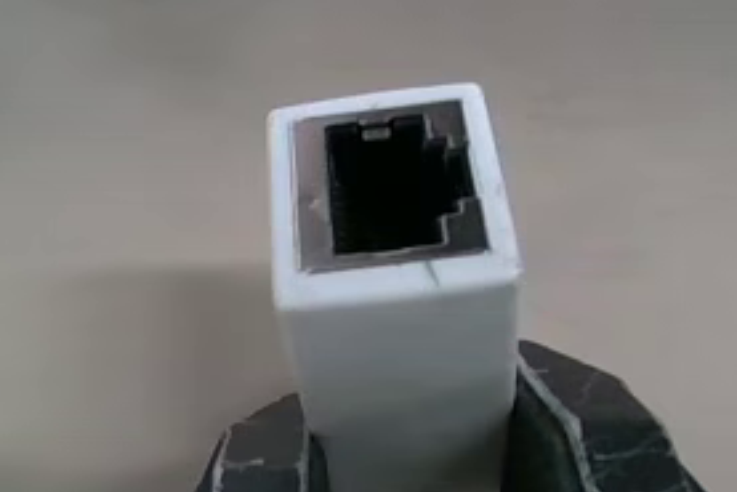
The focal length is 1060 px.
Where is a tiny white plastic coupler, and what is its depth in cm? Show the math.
Position in the image: (392, 277)
Opposite edges: (280, 321), (517, 287)
Apparent size = sqrt((517 - 280)^2 + (321 - 287)^2) = 239 px
Real size: about 1.7 cm
Distance = focal length * real size / apparent size = 1060 * 1.7 / 239 = 7.5 cm
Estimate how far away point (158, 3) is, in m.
0.13
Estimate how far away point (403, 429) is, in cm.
8.8
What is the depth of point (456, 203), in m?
0.09
